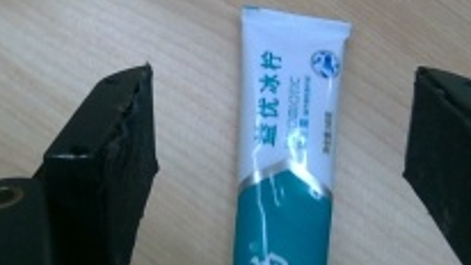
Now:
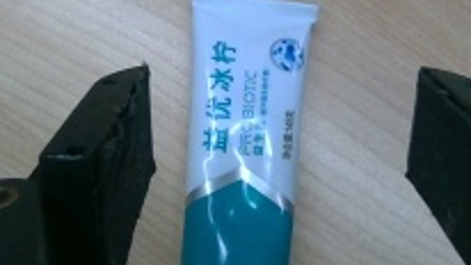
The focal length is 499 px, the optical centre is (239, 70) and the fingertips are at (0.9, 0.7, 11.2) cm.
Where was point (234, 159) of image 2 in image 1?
[280, 152]
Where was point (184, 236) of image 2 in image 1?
[236, 218]
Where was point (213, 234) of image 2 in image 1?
[263, 217]
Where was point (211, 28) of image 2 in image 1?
[259, 40]
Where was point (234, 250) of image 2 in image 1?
[283, 230]
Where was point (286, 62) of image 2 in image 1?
[325, 71]
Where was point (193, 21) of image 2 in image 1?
[242, 34]
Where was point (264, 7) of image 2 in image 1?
[304, 24]
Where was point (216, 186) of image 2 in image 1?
[264, 175]
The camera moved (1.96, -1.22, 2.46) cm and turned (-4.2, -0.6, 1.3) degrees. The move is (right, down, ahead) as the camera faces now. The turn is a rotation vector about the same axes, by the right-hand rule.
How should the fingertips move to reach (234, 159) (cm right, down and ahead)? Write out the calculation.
In image 1: (280, 152)
Lens distortion: small
Corrected for the turn = (280, 152) rotated by (4.2, 0.6, -1.3) degrees = (286, 114)
Parallax in x = 286 - 234 = 52 px
Pixels from centre = 286 - 239 = 47 px
Depth = (focal length * move right - pixels from centre * move ahead) / parallax = (499 * 1.96 - 47 * 2.46) / 52 = (978.04 - 115.62) / 52 = 862.42 / 52 = 16.6 cm
Right of the camera = (x - centre x) * depth / focal length = (234 - 239) * 16.6 / 499 = -0.2 cm
Down from the camera = (y - centre y) * depth / focal length = (159 - 70) * 16.6 / 499 = 3.0 cm
Offset = (right, down, depth) - fingertips = (-0.2, 3.0, 16.6) - (0.9, 0.7, 11.2) = (-1.1, 2.3, 5.4) cm
Between the fingers? no
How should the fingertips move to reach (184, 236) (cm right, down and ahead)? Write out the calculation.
In image 1: (236, 218)
Lens distortion: small
Corrected for the turn = (236, 218) rotated by (4.2, 0.6, -1.3) degrees = (244, 179)
Parallax in x = 244 - 184 = 60 px
Pixels from centre = 244 - 239 = 5 px
Depth = (focal length * move right - pixels from centre * move ahead) / parallax = (499 * 1.96 - 5 * 2.46) / 60 = (978.04 - 12.3) / 60 = 965.74 / 60 = 16.1 cm
Right of the camera = (x - centre x) * depth / focal length = (184 - 239) * 16.1 / 499 = -1.8 cm
Down from the camera = (y - centre y) * depth / focal length = (236 - 70) * 16.1 / 499 = 5.4 cm
Offset = (right, down, depth) - fingertips = (-1.8, 5.4, 16.1) - (0.9, 0.7, 11.2) = (-2.7, 4.7, 4.9) cm
Between the fingers? no
